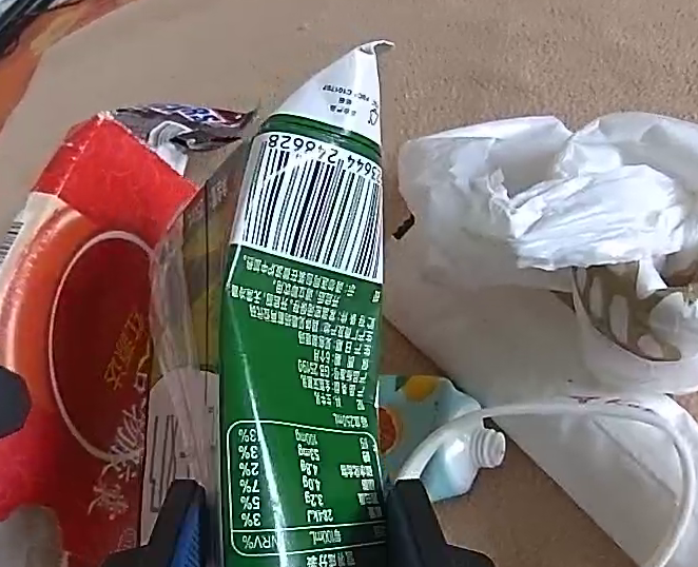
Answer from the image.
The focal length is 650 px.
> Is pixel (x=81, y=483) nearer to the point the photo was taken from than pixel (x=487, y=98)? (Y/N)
Y
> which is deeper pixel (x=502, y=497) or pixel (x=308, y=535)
Comparing pixel (x=502, y=497) with pixel (x=308, y=535), the object at greater depth is pixel (x=502, y=497).
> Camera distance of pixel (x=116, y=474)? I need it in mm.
From the viewpoint of this photo, pixel (x=116, y=474) is 169 mm away.
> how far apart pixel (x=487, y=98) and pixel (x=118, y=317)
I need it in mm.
The actual distance between pixel (x=487, y=98) and pixel (x=118, y=317) is close to 158 mm.
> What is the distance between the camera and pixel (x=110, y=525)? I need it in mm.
Looking through the camera, pixel (x=110, y=525) is about 167 mm away.
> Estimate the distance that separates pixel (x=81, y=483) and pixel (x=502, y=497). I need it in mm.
In the real scene, pixel (x=81, y=483) and pixel (x=502, y=497) are separated by 115 mm, point to point.
